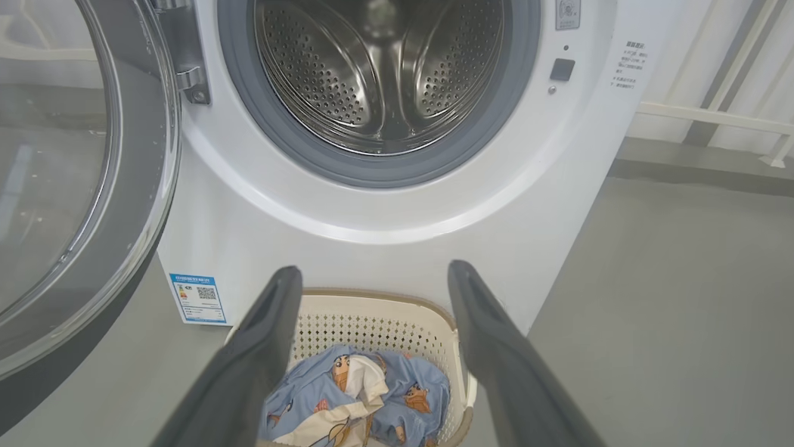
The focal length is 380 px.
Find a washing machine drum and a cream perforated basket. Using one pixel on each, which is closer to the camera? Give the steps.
Washing machine drum: pixel (379, 66), depth ≈ 42.1 cm
Cream perforated basket: pixel (373, 321), depth ≈ 55.3 cm
Depths: 42.1 < 55.3
Closer to the camera: washing machine drum
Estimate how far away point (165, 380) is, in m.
0.531
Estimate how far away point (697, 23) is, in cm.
112.3
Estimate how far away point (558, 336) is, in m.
0.666
